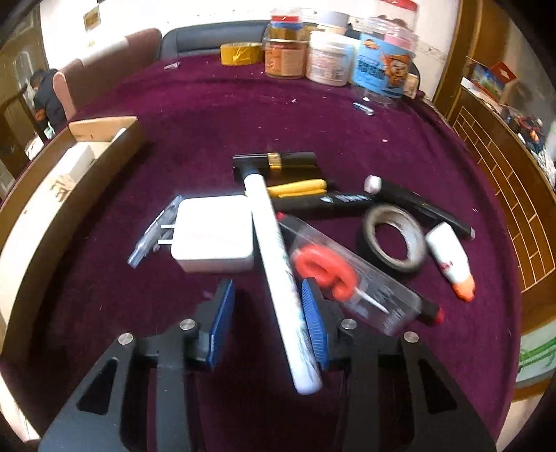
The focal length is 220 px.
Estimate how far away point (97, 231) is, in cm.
14.9
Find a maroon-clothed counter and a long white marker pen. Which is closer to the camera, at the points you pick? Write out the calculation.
Maroon-clothed counter: at (209, 115), depth ≈ 24.7 cm
Long white marker pen: at (278, 264), depth ≈ 11.6 cm
Comparison: 11.6 < 24.7
Closer: long white marker pen
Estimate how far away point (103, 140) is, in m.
0.223
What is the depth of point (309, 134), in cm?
22.4
